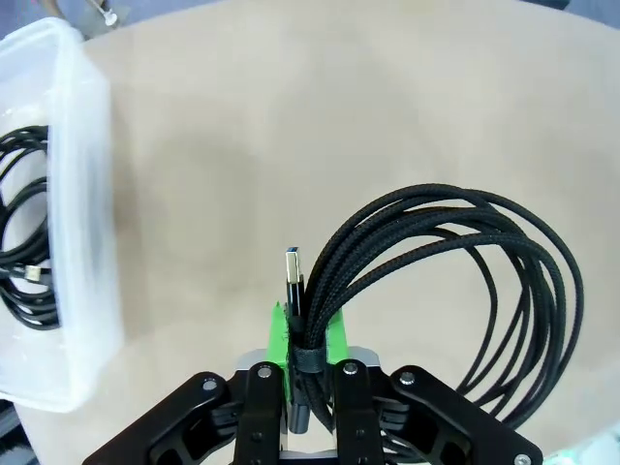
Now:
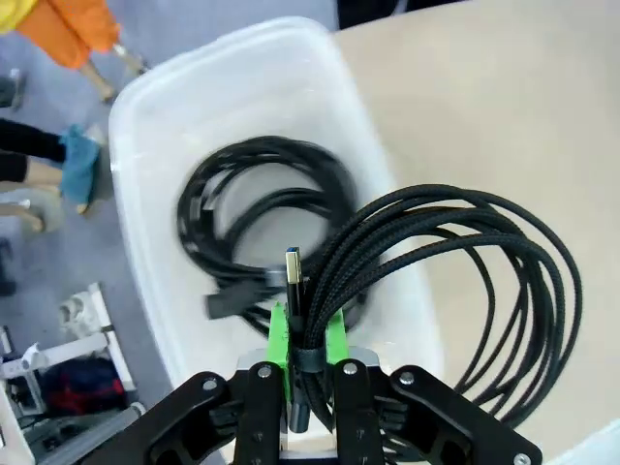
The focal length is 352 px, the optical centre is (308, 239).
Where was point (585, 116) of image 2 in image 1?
[434, 151]
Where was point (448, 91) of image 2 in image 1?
[239, 94]
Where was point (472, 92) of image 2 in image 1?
[269, 98]
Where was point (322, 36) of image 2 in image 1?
[63, 39]
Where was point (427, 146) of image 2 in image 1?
[192, 155]
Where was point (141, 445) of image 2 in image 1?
on the gripper
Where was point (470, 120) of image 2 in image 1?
[253, 132]
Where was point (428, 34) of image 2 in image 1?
[248, 25]
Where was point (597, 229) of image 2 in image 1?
[400, 296]
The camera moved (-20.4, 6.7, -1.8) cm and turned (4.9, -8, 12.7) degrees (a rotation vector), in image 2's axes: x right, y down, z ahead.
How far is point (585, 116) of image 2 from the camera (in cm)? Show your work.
In image 1: (434, 151)
Lens distortion: too large to triangulate
Depth by eye ~ 32.3 cm
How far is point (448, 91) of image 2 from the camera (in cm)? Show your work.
In image 1: (239, 94)
Lens distortion: too large to triangulate
Depth by eye ~ 34.9 cm
